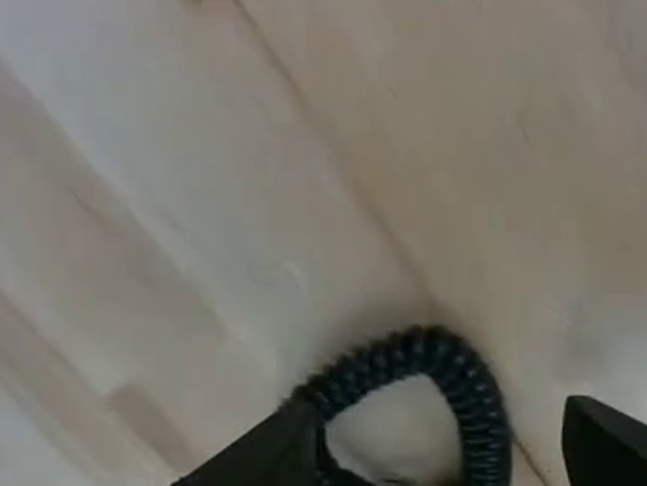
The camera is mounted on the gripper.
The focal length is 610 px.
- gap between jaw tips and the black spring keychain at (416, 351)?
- 18 millimeters
